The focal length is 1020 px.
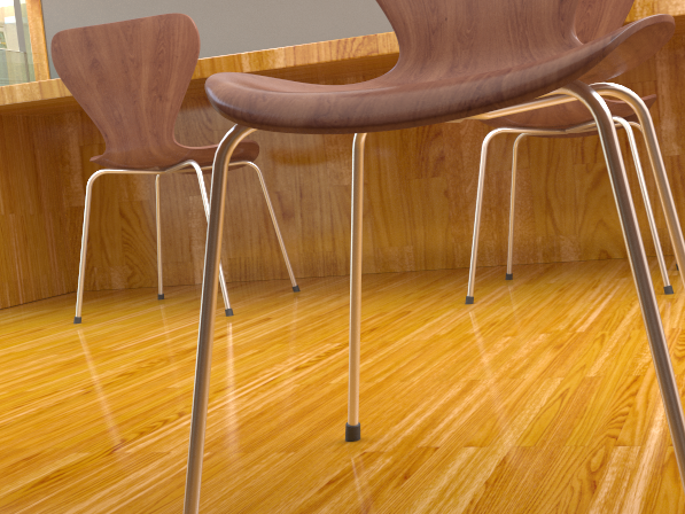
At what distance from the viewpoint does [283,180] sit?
298 cm

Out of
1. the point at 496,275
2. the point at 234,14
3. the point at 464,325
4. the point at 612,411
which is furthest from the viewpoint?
the point at 234,14

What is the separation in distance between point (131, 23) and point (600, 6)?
1.05m

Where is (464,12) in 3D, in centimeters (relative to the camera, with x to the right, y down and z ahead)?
(12, -25, 101)

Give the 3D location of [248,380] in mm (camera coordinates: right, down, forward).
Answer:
(-141, 187, 1566)

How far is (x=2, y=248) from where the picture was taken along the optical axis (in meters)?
3.01

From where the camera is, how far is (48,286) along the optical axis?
319 centimetres

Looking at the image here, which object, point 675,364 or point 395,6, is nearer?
point 395,6

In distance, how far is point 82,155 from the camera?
3.23 m

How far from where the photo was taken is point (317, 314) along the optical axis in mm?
2191

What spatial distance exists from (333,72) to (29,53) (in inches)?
46.3

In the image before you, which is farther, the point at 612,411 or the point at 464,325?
the point at 464,325

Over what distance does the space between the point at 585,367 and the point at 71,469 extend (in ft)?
2.22

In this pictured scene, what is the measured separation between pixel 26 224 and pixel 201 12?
82cm

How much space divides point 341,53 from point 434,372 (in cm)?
112

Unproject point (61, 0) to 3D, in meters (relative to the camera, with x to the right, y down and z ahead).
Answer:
(-0.87, -0.80, 3.24)

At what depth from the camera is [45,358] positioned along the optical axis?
200 cm

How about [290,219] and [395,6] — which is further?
[290,219]

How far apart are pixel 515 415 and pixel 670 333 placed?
498 mm

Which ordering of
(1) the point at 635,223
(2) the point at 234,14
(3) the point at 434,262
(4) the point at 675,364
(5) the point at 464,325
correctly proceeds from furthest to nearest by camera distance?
(2) the point at 234,14
(3) the point at 434,262
(5) the point at 464,325
(4) the point at 675,364
(1) the point at 635,223

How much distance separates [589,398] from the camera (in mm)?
1215

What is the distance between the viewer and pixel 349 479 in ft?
3.33

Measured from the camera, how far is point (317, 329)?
198 cm
